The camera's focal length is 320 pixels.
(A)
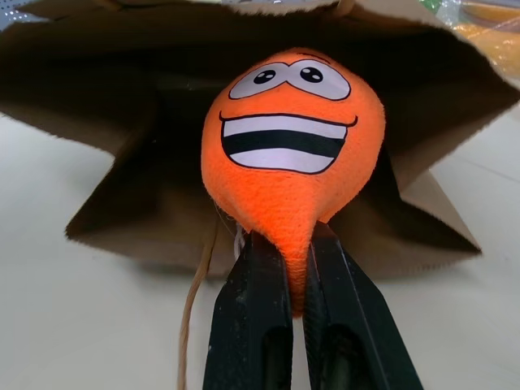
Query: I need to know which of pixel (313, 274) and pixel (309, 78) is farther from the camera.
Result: Pixel (309, 78).
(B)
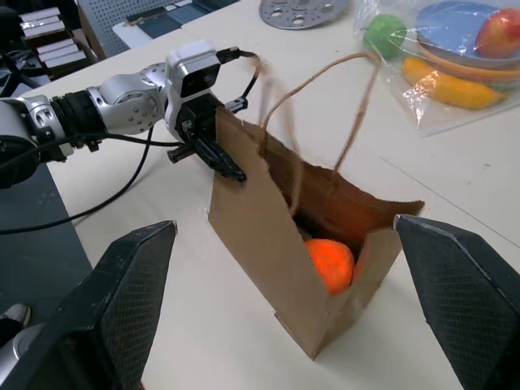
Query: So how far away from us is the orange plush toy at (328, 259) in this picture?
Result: 27.3 cm.
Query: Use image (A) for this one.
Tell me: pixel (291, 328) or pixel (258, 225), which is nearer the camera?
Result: Pixel (291, 328).
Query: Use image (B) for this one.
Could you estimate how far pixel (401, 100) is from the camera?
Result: 50.9 cm.
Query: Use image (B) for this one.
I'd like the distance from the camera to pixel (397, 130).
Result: 47.2 cm.
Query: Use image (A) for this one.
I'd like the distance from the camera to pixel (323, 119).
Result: 9.9 cm.
